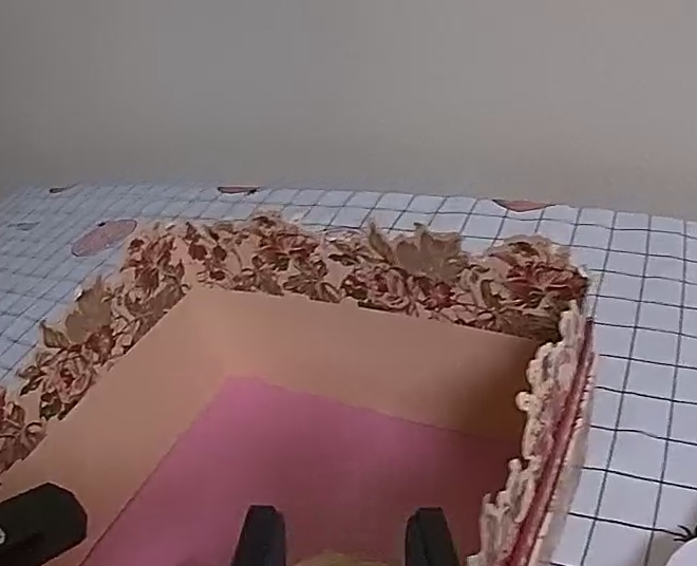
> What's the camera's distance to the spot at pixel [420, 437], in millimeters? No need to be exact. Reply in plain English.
About 334 millimetres from the camera.
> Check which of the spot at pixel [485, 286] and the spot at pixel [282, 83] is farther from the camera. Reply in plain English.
The spot at pixel [282, 83] is the more distant one.
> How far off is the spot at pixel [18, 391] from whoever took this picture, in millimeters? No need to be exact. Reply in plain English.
Somewhere near 266 millimetres.
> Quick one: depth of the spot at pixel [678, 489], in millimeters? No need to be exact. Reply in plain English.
Depth: 276 millimetres.
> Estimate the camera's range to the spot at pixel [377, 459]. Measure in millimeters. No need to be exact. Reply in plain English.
About 328 millimetres from the camera.
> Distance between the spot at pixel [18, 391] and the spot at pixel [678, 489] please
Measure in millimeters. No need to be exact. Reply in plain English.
Best guess: 316 millimetres.
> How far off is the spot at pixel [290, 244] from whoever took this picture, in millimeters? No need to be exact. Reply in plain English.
It's about 317 millimetres away.
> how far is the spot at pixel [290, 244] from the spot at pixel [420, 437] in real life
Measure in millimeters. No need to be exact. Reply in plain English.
I'd say 121 millimetres.
